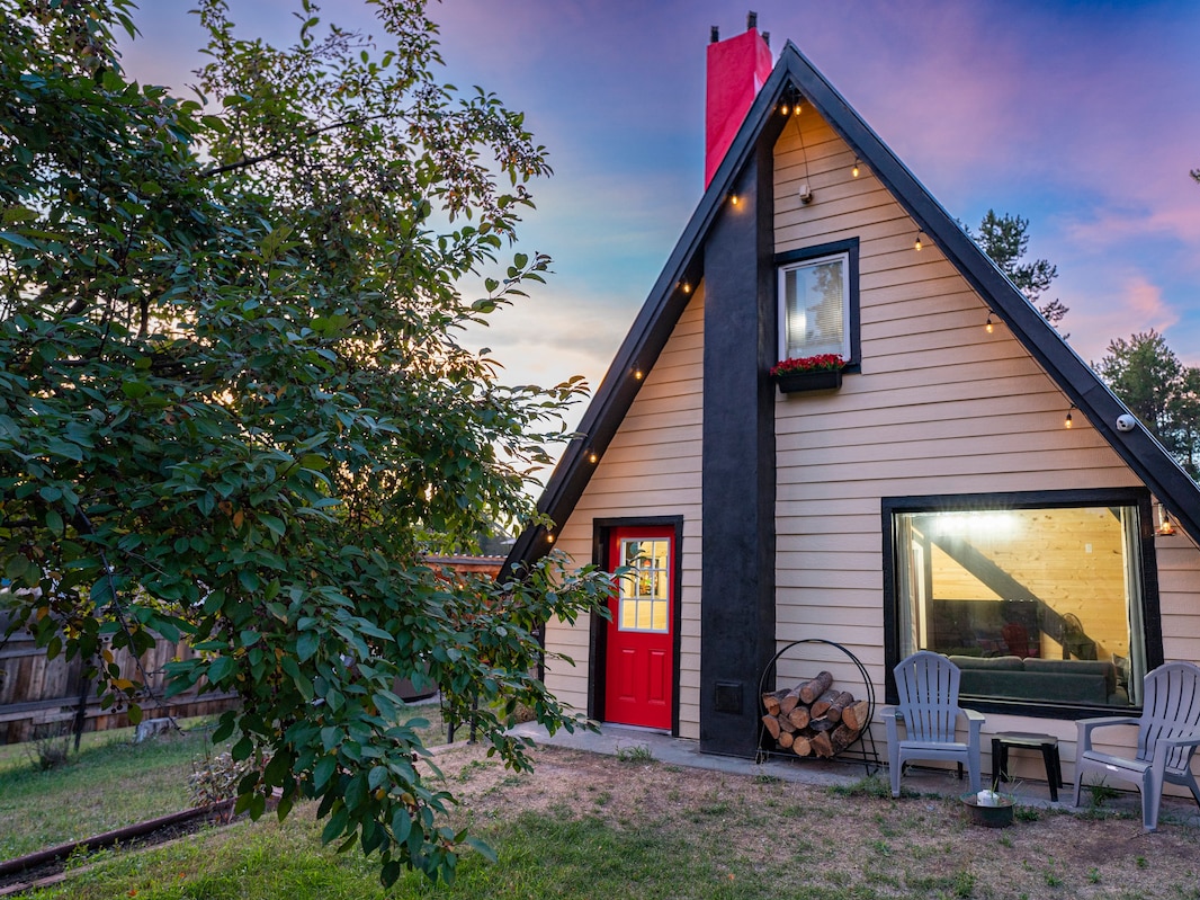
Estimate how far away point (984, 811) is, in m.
4.48
